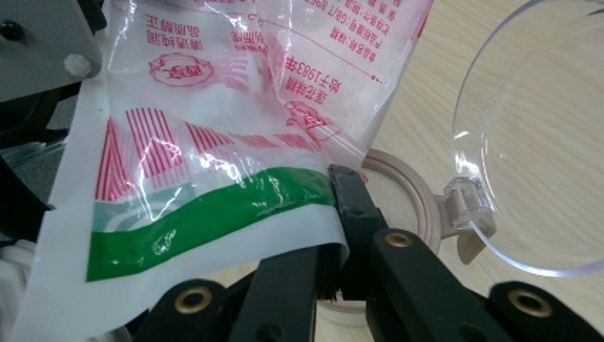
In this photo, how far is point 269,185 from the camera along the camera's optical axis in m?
0.087

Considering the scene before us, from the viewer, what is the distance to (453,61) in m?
0.309

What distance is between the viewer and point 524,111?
0.876 ft

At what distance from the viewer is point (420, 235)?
135mm

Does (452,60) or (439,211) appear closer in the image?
(439,211)

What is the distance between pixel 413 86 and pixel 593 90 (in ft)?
0.490

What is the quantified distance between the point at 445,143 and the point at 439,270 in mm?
227

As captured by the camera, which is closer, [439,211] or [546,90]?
[439,211]

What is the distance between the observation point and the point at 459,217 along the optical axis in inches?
5.18

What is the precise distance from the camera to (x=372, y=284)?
0.245ft

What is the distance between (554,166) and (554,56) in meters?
0.129

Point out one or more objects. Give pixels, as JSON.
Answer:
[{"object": "bag", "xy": [214, 143]}]

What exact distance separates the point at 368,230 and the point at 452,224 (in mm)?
76

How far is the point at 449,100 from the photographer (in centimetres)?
28.5

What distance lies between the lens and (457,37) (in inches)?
12.85

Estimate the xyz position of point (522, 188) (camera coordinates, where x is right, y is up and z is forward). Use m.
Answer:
(0.167, -0.014, 0.233)

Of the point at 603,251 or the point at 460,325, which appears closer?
the point at 460,325

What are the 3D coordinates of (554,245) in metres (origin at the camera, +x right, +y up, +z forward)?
(0.172, -0.051, 0.209)
